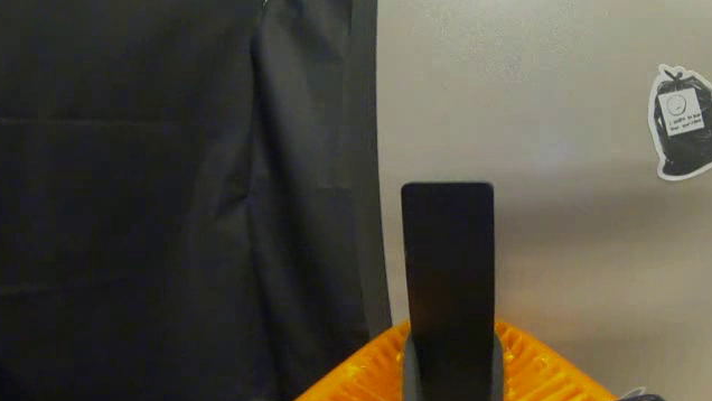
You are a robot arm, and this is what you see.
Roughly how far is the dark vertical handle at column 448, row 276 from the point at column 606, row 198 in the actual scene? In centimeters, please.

about 7.3 centimeters

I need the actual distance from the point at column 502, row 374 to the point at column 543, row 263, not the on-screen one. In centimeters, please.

about 6.0 centimeters

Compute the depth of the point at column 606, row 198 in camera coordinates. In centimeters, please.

about 11.6 centimeters

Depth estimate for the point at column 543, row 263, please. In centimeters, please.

about 13.2 centimeters

